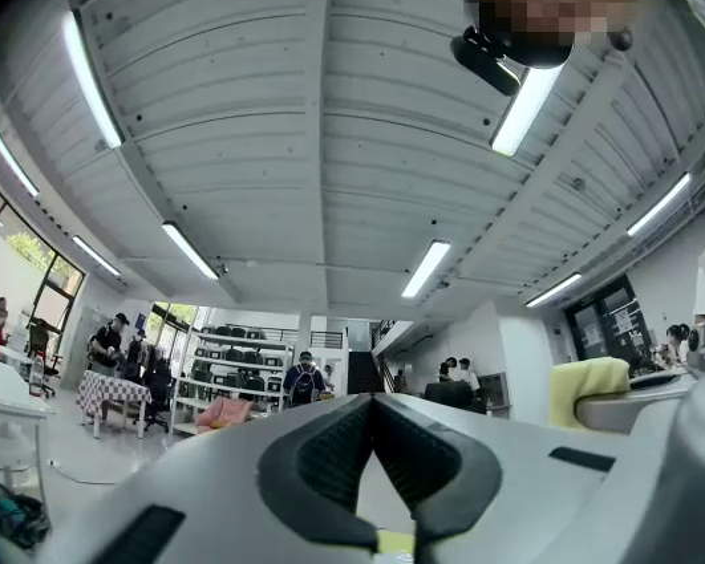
Need depth of the spot at [254, 389] from the camera. Measure in centimeters. -> 280 cm.
The spot at [194, 275] is how far from the camera (centimeters)? -> 322 cm.
680 cm: is the spot at [522, 345] farther than that from the camera? True or false? -> False.
